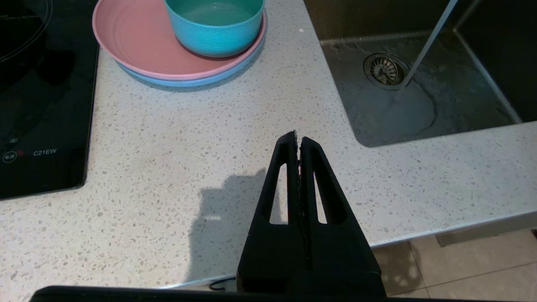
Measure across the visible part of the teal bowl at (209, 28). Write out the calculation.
Real size ≈ 9.6 cm
Endpoints: (173, 28), (259, 28)
Size in the image = 259 − 173 = 86 px
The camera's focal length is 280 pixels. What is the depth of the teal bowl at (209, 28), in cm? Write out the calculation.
Depth = focal length × real size / size in the image = 280 × 9.6 / 86 = 31.3 cm
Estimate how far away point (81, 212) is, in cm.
26.1
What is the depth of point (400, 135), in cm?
57.4
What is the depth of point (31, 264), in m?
0.239
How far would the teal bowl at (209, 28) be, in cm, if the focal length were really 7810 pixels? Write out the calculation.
Depth = focal length × real size / size in the image = 7810 × 9.6 / 86 = 871.8 cm
